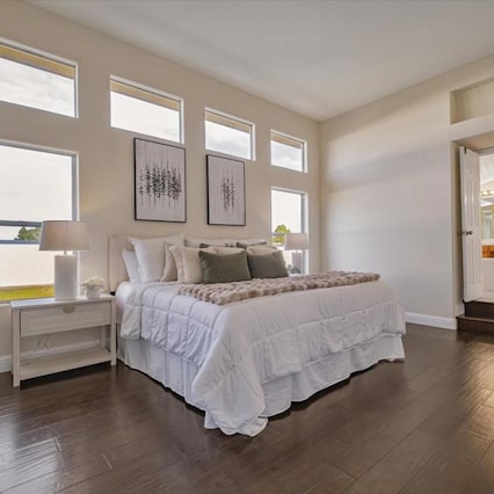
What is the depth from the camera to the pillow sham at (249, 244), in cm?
412.1
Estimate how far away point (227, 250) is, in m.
3.266
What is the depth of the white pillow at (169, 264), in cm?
320.3
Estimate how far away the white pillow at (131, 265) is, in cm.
334.0
